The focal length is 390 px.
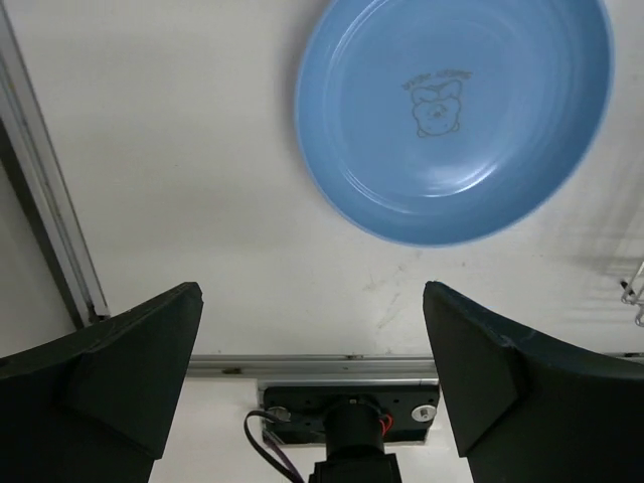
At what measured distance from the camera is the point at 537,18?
0.243m

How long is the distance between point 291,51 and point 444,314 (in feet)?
0.679

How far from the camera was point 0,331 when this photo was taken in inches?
13.69

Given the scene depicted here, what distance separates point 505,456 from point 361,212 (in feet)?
0.743

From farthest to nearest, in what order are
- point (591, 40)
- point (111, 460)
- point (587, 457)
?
1. point (591, 40)
2. point (111, 460)
3. point (587, 457)

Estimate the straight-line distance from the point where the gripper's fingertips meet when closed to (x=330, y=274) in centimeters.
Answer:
20.3

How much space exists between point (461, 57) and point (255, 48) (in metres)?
0.135

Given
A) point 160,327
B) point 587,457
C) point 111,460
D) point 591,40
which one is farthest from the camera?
point 591,40

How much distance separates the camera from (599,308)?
15.21 inches

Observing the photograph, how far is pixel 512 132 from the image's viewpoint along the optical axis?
11.27 inches

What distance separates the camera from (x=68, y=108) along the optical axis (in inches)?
10.58

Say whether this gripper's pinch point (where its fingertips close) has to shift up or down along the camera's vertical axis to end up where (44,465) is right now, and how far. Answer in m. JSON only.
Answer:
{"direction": "down", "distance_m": 0.023}

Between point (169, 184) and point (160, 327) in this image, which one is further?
point (169, 184)

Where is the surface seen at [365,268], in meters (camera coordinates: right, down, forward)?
(0.036, 0.019, 0.350)

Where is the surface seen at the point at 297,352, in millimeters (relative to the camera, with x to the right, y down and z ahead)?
(-28, 109, 407)

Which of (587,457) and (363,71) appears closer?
(587,457)

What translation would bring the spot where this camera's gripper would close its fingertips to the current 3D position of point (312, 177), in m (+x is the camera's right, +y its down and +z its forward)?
(-0.003, -0.065, 0.126)

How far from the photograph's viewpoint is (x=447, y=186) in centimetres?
30.2

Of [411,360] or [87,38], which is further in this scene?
[411,360]

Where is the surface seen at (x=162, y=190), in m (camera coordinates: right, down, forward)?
(-0.126, -0.044, 0.304)

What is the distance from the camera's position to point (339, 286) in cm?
36.1

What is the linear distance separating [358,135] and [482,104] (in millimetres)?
89

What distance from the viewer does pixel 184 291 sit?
13.3cm

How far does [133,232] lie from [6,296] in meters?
0.146

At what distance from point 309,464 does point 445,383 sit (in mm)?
467

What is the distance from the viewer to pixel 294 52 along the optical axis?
10.01 inches

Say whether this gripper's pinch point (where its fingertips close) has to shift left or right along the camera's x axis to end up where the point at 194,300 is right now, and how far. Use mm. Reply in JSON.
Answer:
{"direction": "left", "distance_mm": 41}
